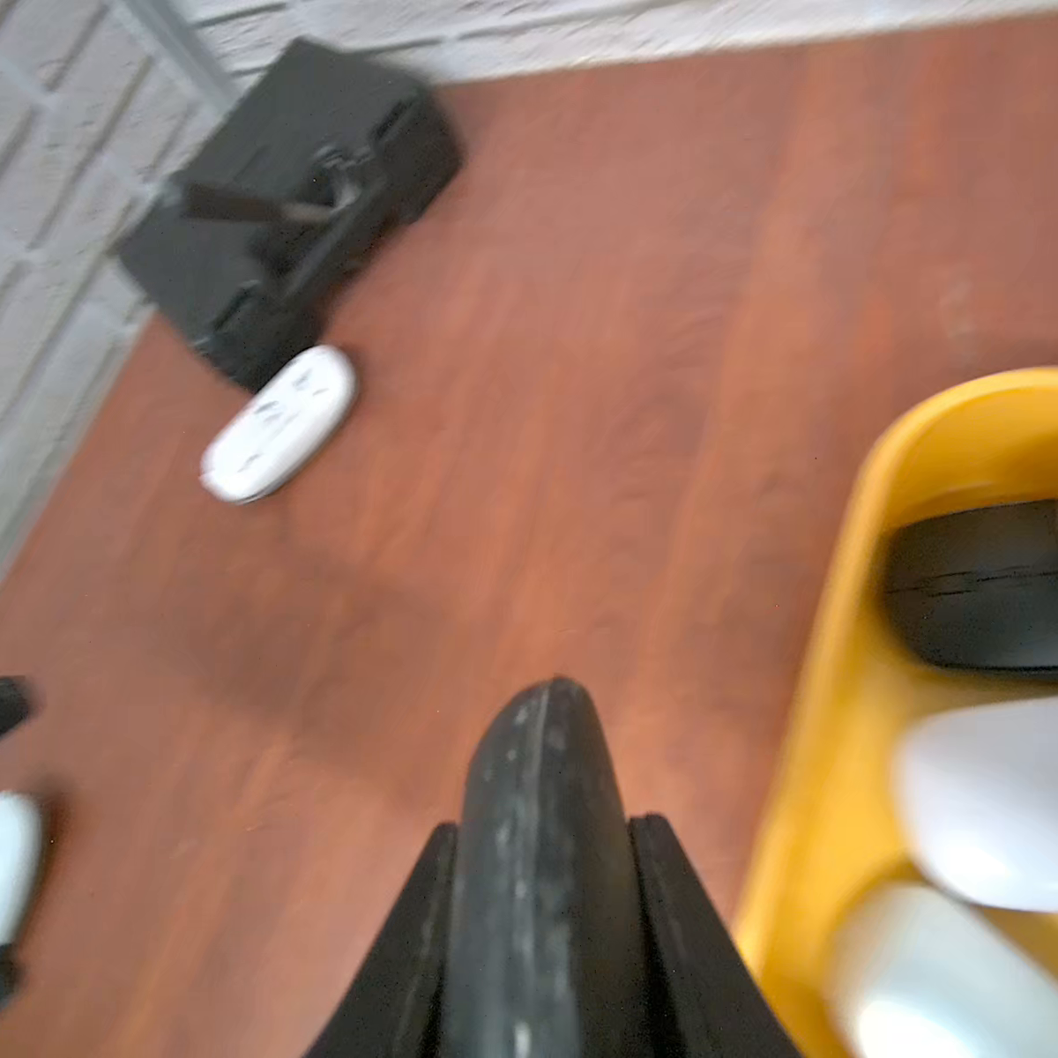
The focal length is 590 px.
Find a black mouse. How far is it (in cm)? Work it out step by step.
Location: (996, 604)
Edges: (1036, 679), (1055, 500)
Size in pixels = sqrt((1055 - 1036)^2 + (679 - 500)^2) = 180 px
Real size: about 5.8 cm
Depth = focal length * real size / size in pixels = 590 * 5.8 / 180 = 19.0 cm
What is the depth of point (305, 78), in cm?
45.4
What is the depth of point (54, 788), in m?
0.37
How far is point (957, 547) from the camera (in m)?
0.22
